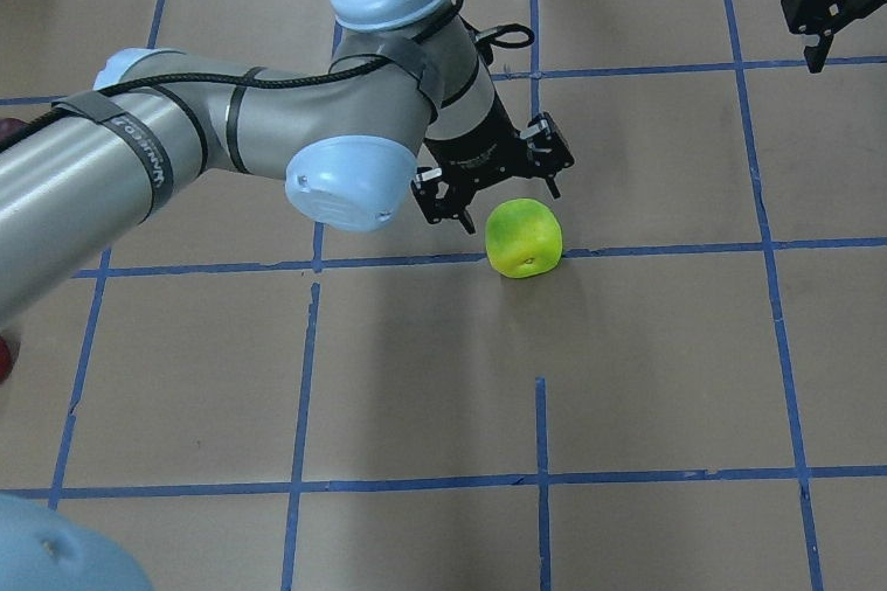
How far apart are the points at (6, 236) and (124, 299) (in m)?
0.541
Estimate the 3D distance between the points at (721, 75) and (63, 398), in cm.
80.7
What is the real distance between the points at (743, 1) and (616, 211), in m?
0.333
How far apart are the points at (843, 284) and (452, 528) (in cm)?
47.0
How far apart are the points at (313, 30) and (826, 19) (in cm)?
69.7
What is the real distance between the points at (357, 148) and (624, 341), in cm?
41.5
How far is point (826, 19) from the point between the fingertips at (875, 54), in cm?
7.3
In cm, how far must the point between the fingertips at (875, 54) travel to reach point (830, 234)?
32.7
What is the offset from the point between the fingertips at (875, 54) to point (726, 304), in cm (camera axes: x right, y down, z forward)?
-3.8, 18.9, 27.1
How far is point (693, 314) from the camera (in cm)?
84.5
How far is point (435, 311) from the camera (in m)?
0.864
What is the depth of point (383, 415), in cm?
82.5
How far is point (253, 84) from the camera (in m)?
0.531
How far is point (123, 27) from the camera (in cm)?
104.7
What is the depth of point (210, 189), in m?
0.941
